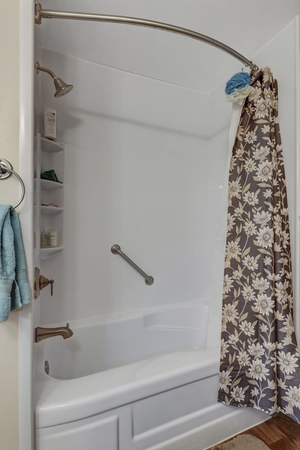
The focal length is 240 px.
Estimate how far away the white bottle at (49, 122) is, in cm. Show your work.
Endpoints: (49, 108), (50, 139)
Actual size ≈ 20.1 cm
Size in pixels = √((50 - 49)² + (139 - 108)²) = 31 px
Depth = focal length × actual size / size in pixels = 240 × 20.1 / 31 = 155.6 cm
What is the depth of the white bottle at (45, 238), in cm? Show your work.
Endpoints: (45, 227), (45, 248)
Actual size ≈ 13.5 cm
Size in pixels = 248 - 227 = 21 px
Depth = focal length × actual size / size in pixels = 240 × 13.5 / 21 = 154.3 cm
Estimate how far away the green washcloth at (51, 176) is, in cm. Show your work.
Endpoints: (40, 177), (61, 181)
Actual size ≈ 14.1 cm
Size in pixels = √((61 - 40)² + (181 - 177)²) = 21 px
Depth = focal length × actual size / size in pixels = 240 × 14.1 / 21 = 161.1 cm
